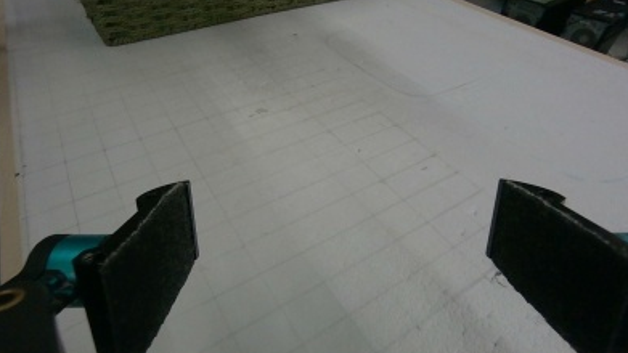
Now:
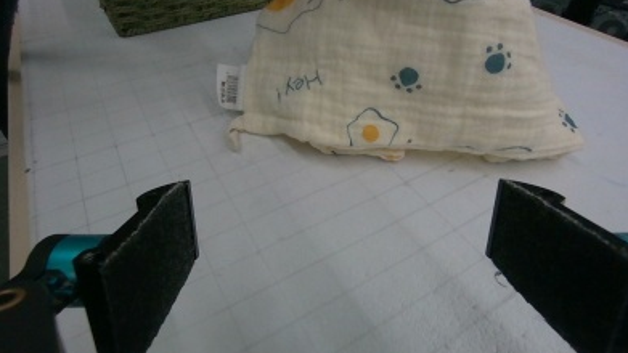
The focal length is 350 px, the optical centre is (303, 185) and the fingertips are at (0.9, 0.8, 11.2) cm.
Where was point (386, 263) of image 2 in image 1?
[363, 254]
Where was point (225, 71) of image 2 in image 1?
[210, 79]
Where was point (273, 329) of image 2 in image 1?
[257, 316]
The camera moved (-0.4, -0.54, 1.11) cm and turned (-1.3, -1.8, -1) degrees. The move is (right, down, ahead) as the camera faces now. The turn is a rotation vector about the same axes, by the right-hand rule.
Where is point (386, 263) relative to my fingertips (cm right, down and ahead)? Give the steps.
Match in image 1: (363, 254)
Lens distortion: small
With the camera's turn undone = (363, 254) rotated by (1.3, 1.8, 1) degrees = (373, 247)
Shift in y = 247 − 263 = -16 px
Pixels from centre = 247 − 185 = 62 px
Depth = (focal length × move down − pixels from centre × move ahead) ÷ shift = (350 × (-0.54) − 62 × 1.11) ÷ (-16) = (-189 − 68.82) ÷ (-16) = -257.82 ÷ (-16) = 16.1 cm
Right of the camera = (x − centre x) × depth ÷ focal length = (386 − 303) × 16.1 ÷ 350 = 3.8 cm
Down from the camera = (y − centre y) × depth ÷ focal length = (263 − 185) × 16.1 ÷ 350 = 3.6 cm
Offset = (right, down, depth) − fingertips = (3.8, 3.6, 16.1) − (0.9, 0.8, 11.2) = (2.9, 2.8, 4.9) cm
Would closing now pinch that exact spot? no
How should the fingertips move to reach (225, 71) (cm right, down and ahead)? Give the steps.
Match in image 1: (210, 79)
Lens distortion: small
With the camera's turn undone = (210, 79) rotated by (1.3, 1.8, 1) degrees = (223, 70)
Shift in x = 223 − 225 = -2 px, too small to triangulate
Depth by eye ≈ 24.5 cm
Right of the camera = (x − centre x) × depth ÷ focal length = (225 − 303) × 24.5 ÷ 350 = -5.5 cm
Down from the camera = (y − centre y) × depth ÷ focal length = (71 − 185) × 24.5 ÷ 350 = -8.0 cm
Offset = (right, down, depth) − fingertips = (-5.5, -8.0, 24.5) − (0.9, 0.8, 11.2) = (-6.4, -8.8, 13.3) cm
Would closing now pinch that exact spot? no
